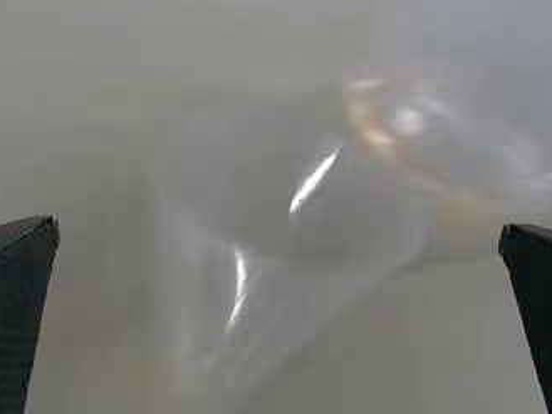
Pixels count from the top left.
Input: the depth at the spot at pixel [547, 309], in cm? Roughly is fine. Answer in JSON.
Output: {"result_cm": 9}
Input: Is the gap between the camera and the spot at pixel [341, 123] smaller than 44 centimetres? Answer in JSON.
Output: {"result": true}
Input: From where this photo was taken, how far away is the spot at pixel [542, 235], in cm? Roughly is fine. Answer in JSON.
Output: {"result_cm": 10}
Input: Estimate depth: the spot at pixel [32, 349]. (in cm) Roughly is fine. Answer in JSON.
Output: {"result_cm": 9}
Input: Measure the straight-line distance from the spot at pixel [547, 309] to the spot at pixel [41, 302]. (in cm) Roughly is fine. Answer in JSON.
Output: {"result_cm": 7}
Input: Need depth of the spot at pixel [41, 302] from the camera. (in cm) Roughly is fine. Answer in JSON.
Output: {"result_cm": 9}
